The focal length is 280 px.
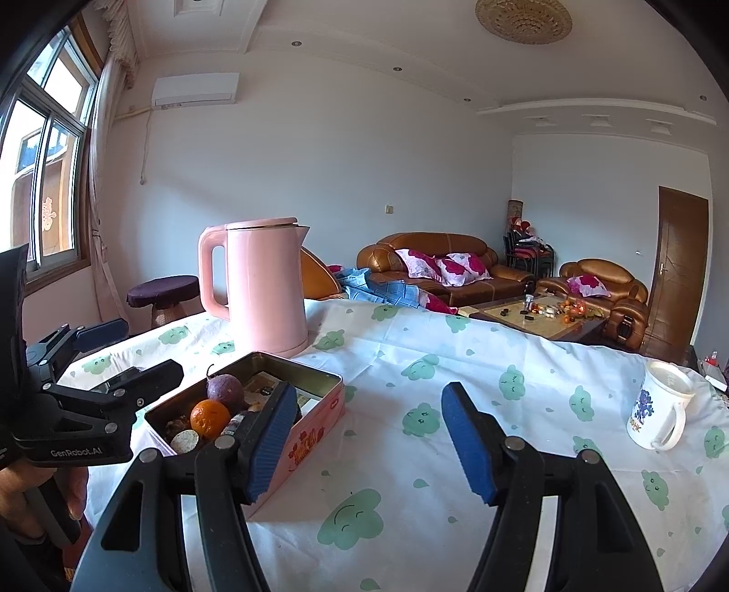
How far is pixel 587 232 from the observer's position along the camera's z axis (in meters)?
2.99

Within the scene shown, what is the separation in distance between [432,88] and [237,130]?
244.9 cm

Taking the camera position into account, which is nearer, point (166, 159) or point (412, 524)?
point (412, 524)

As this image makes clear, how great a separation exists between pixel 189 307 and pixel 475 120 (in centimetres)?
431.9

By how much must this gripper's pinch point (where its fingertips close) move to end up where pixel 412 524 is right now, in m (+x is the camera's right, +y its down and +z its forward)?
(0.035, 0.137, 0.051)

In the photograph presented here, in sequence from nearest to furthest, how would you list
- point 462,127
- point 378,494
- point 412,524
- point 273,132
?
point 412,524
point 378,494
point 273,132
point 462,127

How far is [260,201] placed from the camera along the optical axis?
224.2cm

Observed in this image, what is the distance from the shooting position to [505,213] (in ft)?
13.13

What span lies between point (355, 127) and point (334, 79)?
63.2 cm

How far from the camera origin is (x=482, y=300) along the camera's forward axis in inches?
101.62

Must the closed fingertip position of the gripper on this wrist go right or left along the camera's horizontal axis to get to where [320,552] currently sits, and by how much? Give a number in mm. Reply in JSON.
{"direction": "left", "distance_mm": 38}

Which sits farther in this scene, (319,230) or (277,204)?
(319,230)

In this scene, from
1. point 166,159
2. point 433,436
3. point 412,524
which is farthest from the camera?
point 166,159

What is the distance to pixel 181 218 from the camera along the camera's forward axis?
1.91 meters

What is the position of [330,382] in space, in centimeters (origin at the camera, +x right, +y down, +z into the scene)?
(-4.6, 8.3, 33.1)

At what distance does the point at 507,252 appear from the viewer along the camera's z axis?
3777 mm

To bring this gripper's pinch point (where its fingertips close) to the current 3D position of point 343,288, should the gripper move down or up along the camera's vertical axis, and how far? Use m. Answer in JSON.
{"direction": "up", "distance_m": 0.170}

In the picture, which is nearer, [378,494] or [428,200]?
[378,494]

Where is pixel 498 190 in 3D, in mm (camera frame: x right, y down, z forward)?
(2070, -1968, 3797)

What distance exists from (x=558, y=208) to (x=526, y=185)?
717mm

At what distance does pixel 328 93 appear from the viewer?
7.163 ft

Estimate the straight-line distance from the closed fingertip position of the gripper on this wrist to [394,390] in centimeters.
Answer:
25.9

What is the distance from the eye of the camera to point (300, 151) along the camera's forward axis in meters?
2.28

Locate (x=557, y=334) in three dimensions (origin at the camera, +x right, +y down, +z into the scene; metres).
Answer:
(1.120, 0.120, 1.384)

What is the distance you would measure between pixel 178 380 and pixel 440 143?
379.8cm

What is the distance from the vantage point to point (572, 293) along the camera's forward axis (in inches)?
101.84

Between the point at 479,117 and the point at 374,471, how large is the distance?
15.259 feet
